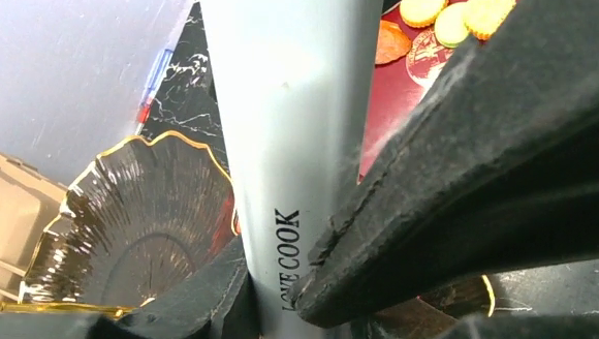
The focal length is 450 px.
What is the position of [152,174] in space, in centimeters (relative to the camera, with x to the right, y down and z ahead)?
(-7.5, 0.3, 22.9)

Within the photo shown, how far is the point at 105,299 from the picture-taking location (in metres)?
0.231

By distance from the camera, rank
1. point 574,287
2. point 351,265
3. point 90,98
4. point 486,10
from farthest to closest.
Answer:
1. point 90,98
2. point 486,10
3. point 574,287
4. point 351,265

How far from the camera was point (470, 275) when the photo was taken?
7.3cm

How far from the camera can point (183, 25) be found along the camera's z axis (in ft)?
2.286

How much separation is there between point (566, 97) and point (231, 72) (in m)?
0.044

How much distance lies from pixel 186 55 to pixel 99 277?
1.615 ft

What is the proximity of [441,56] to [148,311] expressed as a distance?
1.355 feet

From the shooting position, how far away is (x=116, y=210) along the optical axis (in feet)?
0.793

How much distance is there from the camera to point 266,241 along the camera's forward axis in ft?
0.288

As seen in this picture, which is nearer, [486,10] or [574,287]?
[574,287]

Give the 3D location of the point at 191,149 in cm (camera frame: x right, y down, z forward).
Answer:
(-5.1, -0.9, 21.1)

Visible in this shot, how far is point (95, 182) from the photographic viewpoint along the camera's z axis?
0.249 m

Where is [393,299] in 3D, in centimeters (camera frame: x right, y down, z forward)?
(1.6, 2.1, 7.3)

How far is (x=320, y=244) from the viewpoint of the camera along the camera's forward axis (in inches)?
3.23

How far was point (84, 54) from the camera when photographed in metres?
0.620

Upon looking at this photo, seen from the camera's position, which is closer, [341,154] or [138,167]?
[341,154]

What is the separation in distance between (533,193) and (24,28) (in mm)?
658

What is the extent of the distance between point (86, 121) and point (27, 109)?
0.077m

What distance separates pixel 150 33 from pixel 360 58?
68.6cm

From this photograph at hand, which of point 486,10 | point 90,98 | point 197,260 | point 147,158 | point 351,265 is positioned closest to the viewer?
point 351,265

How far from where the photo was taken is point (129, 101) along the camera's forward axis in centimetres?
67.9

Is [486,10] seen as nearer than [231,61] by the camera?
No
